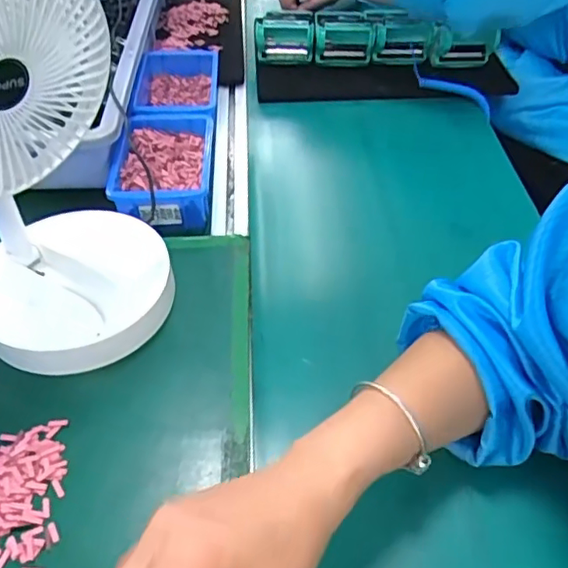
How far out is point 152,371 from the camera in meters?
0.443

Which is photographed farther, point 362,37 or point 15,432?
point 362,37

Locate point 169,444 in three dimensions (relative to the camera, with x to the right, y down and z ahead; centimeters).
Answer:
(-8.1, 11.3, 40.4)

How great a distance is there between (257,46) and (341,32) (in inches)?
4.46

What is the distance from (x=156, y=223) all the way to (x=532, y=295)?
1.208ft

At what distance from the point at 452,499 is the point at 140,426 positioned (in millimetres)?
225

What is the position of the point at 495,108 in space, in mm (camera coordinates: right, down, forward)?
(307, -255, 837)

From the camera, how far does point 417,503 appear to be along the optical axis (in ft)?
1.306

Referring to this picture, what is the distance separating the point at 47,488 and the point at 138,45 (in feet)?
1.631

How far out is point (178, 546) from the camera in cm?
26.1

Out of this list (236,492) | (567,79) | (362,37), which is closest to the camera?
(236,492)

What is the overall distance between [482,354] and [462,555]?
135 millimetres

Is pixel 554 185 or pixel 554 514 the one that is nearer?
pixel 554 514

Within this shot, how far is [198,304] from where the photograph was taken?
1.595 ft

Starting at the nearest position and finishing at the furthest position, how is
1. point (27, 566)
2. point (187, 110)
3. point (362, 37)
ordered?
point (27, 566) < point (187, 110) < point (362, 37)

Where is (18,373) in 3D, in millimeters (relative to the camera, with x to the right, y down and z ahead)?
(-203, 69, 440)

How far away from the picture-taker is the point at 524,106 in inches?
33.34

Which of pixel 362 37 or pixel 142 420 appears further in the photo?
pixel 362 37

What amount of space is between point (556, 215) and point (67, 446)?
357mm

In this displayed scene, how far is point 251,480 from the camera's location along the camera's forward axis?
1.004ft

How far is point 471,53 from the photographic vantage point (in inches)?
31.94

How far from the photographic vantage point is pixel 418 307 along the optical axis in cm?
41.2

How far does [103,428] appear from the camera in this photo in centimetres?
41.1
